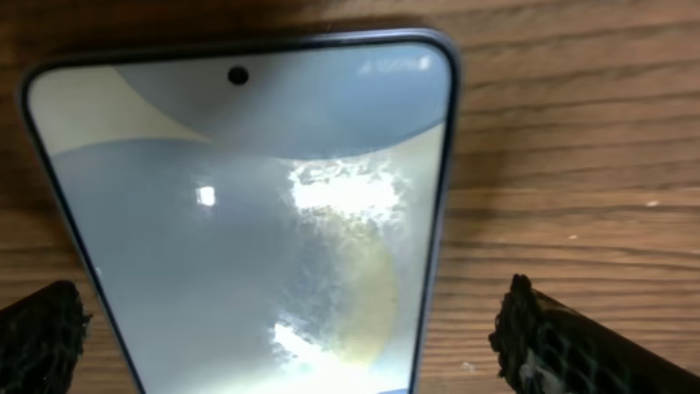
Q: Determine how far the end effector tips are from the phone at <246, 159>. Answer in a sentence.
A: That's about 1.4 inches.
